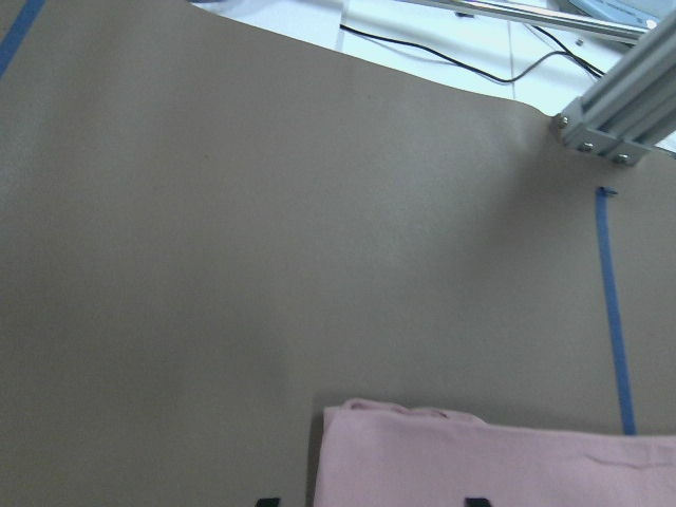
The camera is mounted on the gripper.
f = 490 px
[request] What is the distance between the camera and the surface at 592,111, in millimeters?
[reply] 346 mm
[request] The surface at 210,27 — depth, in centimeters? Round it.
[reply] 33 cm
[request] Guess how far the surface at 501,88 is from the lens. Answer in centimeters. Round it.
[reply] 55 cm
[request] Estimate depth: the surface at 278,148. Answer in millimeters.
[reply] 303 mm
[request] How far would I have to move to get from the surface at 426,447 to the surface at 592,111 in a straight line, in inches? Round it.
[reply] 10 in
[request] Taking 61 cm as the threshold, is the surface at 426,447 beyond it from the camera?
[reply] nope
